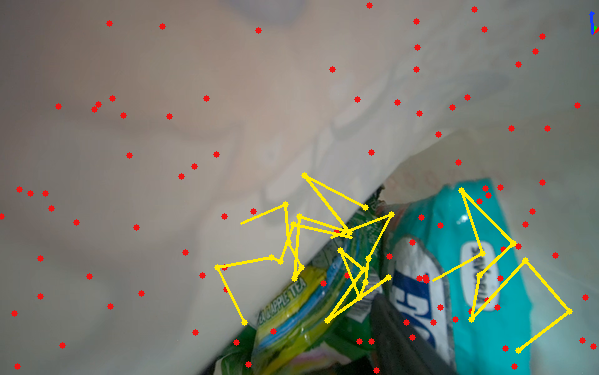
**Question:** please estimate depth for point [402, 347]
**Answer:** 6.7 cm.

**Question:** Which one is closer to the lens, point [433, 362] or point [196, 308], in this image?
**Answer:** Point [433, 362].

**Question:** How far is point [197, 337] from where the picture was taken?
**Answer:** 7.0 cm.

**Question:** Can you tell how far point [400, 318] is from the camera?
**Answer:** 7.7 cm.

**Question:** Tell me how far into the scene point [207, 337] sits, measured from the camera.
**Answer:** 7.6 cm.

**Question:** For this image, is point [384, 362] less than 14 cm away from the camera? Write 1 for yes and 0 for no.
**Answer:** 1

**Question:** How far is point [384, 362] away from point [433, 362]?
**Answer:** 2.7 cm.

